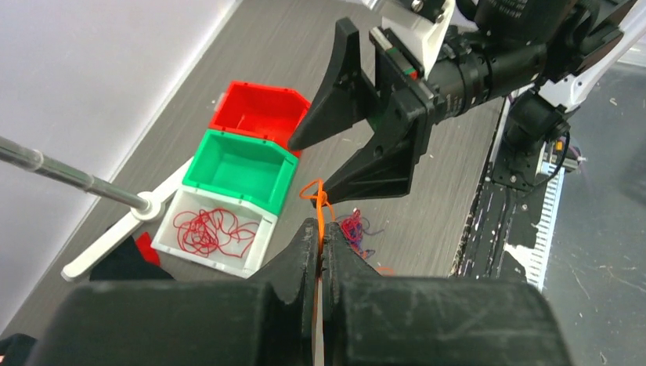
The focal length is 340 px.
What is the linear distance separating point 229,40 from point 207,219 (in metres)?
0.485

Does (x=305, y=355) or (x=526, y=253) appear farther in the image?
(x=526, y=253)

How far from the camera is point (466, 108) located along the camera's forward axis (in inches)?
10.11

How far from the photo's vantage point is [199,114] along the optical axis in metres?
0.777

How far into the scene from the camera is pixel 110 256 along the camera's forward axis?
2.102ft

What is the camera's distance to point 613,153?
2.027 ft

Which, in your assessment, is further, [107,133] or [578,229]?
[107,133]

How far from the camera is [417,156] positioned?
24.5cm

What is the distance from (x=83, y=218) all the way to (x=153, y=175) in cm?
16.9

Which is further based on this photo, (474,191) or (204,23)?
(204,23)

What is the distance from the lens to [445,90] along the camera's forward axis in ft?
0.795

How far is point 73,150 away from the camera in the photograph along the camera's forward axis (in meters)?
0.655

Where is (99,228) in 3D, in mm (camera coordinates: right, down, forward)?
(-460, 94, 692)

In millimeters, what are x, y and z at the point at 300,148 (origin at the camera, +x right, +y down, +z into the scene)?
(-21, -32, 315)

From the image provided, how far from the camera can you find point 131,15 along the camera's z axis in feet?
2.212

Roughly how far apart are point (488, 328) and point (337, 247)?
76 mm

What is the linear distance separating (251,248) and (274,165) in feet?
0.611

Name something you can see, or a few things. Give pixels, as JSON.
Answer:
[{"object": "thin orange cable", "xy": [319, 199]}]
